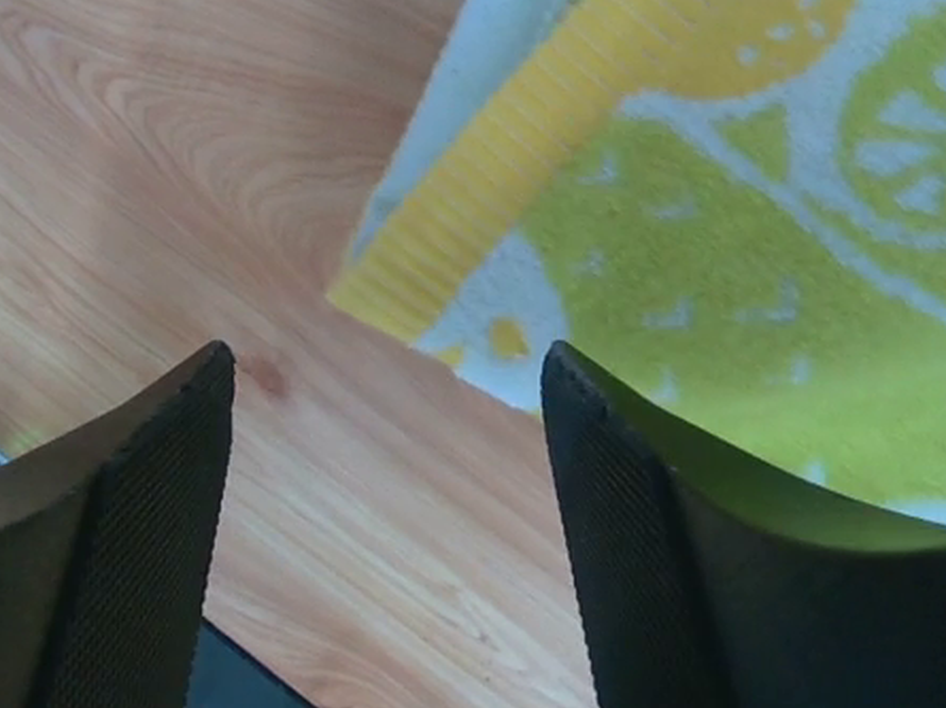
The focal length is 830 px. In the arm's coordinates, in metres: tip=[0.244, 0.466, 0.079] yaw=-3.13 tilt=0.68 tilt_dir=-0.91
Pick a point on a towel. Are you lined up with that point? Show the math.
Towel: at (779, 175)
Where the gripper would land, going straight down: (433, 329)
Offset right in the picture: about 0.058 m
Offset up in the picture: about 0.036 m
Picture right, in the arm's axes = (cos(yaw), sin(yaw)) = (cos(-3.13), sin(-3.13)) = (-1.000, -0.012)
Picture up, in the arm's axes = (-sin(yaw), cos(yaw)) = (0.012, -1.000)
Move = offset right * picture right + offset up * picture up = 0.058 * (-1.000, -0.012) + 0.036 * (0.012, -1.000) = (-0.058, -0.037) m
New position = tip + move = (0.244, 0.466) + (-0.058, -0.037) = (0.186, 0.429) m
Distance to move = sqrt((-0.058)^2 + (-0.037)^2) = 0.069 m
Lined up (within 0.02 m)? 0.069 >= 0.02, so no
